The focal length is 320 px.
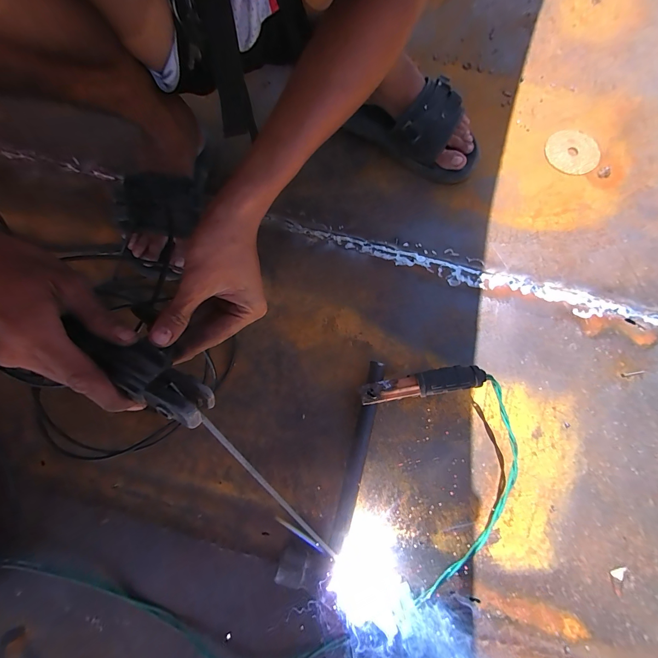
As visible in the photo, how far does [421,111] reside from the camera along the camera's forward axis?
452mm

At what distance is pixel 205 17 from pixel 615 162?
0.612 meters

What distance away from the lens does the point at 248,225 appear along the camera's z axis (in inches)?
10.19

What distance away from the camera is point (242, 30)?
34.9 centimetres

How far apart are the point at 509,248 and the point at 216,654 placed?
629mm

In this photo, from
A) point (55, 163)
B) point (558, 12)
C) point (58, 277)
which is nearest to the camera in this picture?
point (58, 277)

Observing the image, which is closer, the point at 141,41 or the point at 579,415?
the point at 141,41

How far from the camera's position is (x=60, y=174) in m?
0.501

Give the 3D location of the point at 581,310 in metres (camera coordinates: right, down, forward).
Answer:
(0.358, -0.026, 0.454)

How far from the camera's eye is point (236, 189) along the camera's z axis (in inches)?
9.97

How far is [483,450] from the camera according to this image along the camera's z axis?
0.414m

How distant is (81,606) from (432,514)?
1.400 feet

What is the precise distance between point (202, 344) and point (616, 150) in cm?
68.7

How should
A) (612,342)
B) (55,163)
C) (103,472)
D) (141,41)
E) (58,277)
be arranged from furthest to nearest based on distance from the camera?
(55,163), (612,342), (103,472), (141,41), (58,277)

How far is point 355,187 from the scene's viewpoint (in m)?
0.506

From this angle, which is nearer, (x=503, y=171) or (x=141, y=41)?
(x=141, y=41)

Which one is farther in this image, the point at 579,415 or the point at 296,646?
the point at 579,415

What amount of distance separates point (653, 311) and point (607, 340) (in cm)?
7.9

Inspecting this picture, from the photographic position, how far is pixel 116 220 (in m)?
0.434

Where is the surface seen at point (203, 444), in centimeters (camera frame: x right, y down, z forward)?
(-16.0, 14.7, 40.7)

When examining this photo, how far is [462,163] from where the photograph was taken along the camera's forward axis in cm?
48.3

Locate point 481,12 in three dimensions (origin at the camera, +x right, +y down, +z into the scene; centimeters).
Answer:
(28.0, -58.1, 58.8)

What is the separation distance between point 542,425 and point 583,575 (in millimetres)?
170
